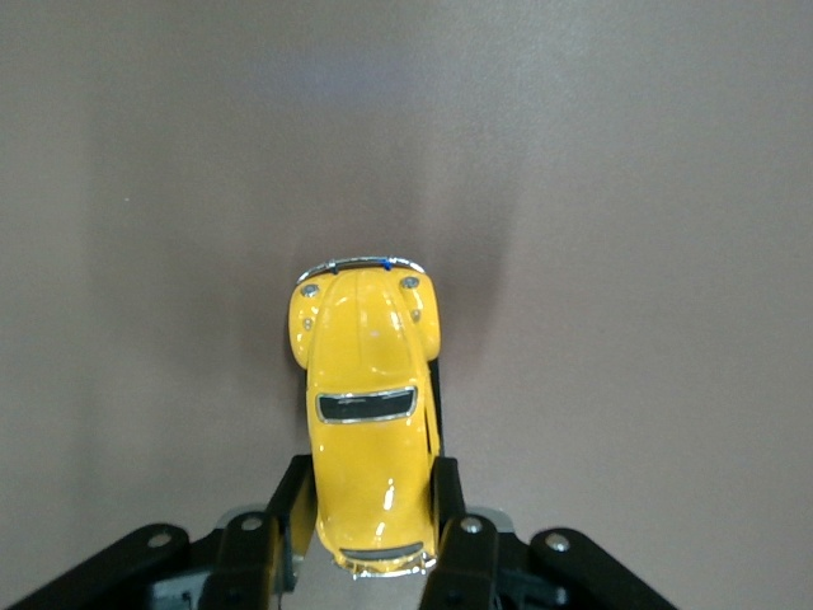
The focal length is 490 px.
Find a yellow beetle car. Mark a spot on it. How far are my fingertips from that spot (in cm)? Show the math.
Where the fingertips would meet: at (377, 486), depth ≈ 16.4 cm
Yellow beetle car: at (366, 407), depth ≈ 13.7 cm
Forward = object depth − fingertip depth = 13.7 − 16.4 = -2.7 cm
Right of the fingertips ≈ -0.1 cm
Down from the fingertips ≈ -3.2 cm
Total distance = √(forward² + right² + down²) = √((-2.7)² + (-0.1)² + (-3.2)²) = 4.2 cm
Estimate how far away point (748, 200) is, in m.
0.164
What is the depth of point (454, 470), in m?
0.146
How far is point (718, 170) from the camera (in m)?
0.161
